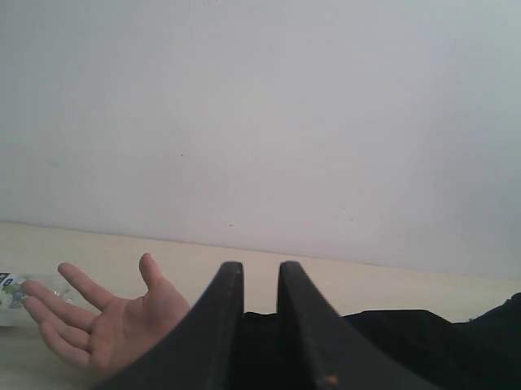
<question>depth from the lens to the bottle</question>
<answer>454 millimetres</answer>
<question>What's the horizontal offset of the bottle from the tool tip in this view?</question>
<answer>left by 272 millimetres</answer>
